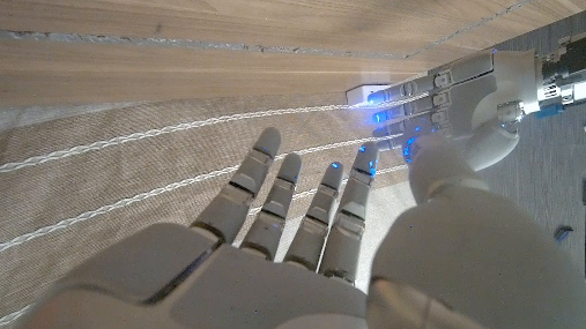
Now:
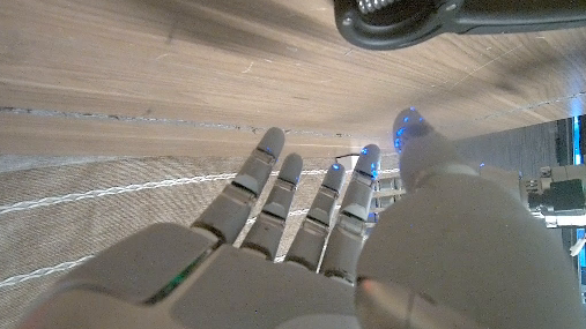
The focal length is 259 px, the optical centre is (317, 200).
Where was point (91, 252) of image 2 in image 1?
[126, 195]
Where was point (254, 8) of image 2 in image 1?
out of view
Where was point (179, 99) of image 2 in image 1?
[187, 6]
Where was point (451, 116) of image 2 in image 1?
[469, 10]
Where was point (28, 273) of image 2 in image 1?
[75, 216]
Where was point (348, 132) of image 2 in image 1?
[358, 48]
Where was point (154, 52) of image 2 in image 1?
out of view
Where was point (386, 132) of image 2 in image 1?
[398, 44]
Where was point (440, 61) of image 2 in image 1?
out of view
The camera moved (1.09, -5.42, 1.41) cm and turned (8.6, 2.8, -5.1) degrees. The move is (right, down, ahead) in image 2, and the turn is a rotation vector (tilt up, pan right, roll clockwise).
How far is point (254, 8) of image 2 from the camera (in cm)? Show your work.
In image 1: out of view, so can't triangulate
Depth by eye: about 13.8 cm
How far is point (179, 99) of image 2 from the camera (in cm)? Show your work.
In image 1: (187, 6)
Lens distortion: small, but non-square pixels can throw off triangulation
Depth by eye: about 25.1 cm
